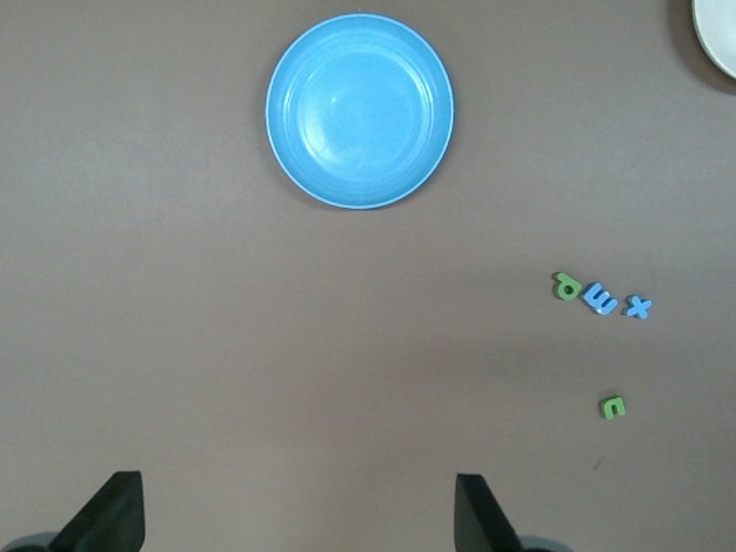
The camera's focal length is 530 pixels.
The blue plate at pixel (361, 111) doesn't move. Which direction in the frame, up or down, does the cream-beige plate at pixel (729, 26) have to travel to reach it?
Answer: Down.
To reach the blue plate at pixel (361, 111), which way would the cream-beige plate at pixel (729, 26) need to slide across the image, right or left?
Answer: Left.
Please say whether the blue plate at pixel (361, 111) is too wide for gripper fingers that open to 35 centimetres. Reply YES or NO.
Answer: NO.
